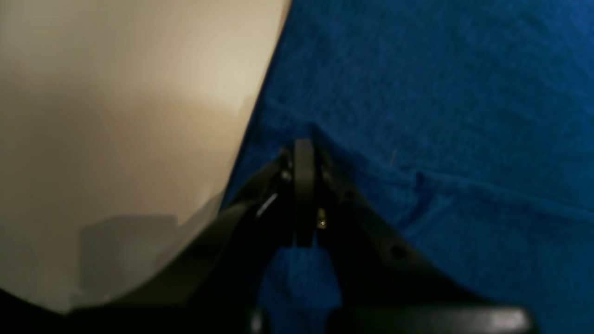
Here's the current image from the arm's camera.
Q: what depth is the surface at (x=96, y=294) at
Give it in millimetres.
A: Its depth is about 135 millimetres.
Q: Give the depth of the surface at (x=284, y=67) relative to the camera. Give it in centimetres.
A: I'd say 14.8 centimetres.
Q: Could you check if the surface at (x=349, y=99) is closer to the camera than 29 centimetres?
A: yep
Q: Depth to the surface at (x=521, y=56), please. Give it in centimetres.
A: Somewhere near 16.2 centimetres.
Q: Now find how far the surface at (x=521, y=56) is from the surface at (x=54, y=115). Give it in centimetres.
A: Looks like 28.4 centimetres.
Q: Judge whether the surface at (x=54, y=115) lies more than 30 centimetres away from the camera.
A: nope
